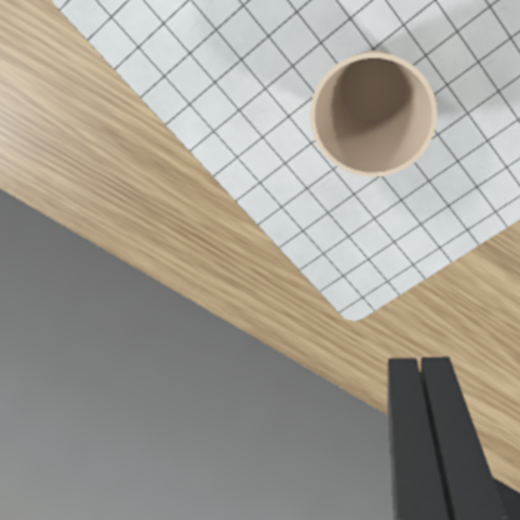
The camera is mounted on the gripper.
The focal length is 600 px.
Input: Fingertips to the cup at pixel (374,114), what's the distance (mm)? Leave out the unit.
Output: 347
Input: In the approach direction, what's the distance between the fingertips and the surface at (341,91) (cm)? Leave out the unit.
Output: 34.6
